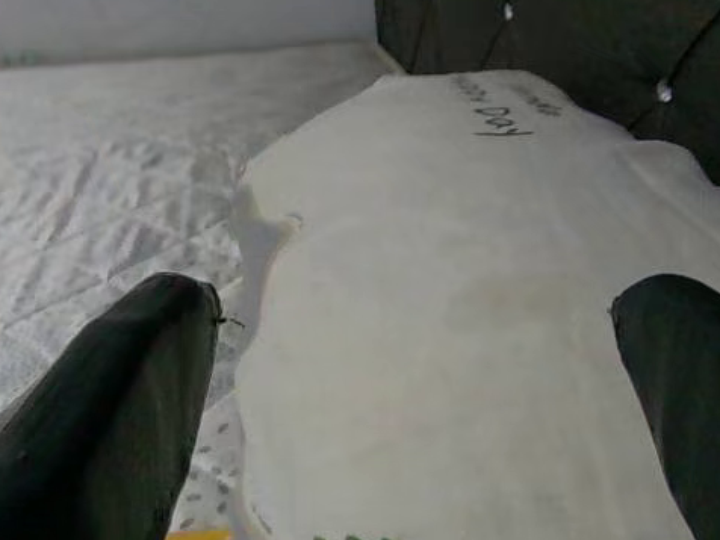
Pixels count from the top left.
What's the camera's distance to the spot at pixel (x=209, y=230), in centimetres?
63.3 cm
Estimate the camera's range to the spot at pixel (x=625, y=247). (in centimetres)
25.2 cm
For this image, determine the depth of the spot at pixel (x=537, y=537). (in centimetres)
18.0 cm
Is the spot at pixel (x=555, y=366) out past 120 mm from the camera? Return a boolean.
true
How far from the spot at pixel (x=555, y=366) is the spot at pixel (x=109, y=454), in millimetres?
178 mm
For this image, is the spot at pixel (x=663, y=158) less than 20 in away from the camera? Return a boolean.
true
